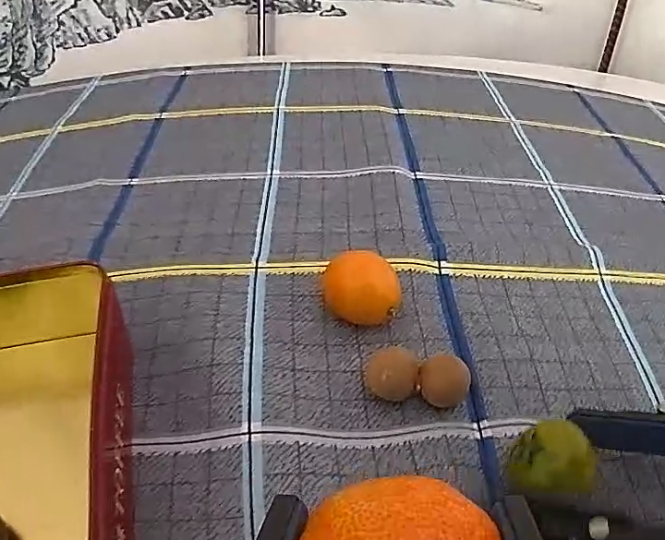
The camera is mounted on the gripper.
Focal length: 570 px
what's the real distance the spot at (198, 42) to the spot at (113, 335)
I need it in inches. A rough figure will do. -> 23 inches
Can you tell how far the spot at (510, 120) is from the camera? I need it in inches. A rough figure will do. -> 19 inches
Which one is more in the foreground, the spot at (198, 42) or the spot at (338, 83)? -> The spot at (338, 83)
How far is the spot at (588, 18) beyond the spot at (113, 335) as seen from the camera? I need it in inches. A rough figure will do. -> 19 inches
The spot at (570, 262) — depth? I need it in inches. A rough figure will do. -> 13 inches
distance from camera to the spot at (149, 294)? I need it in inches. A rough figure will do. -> 12 inches
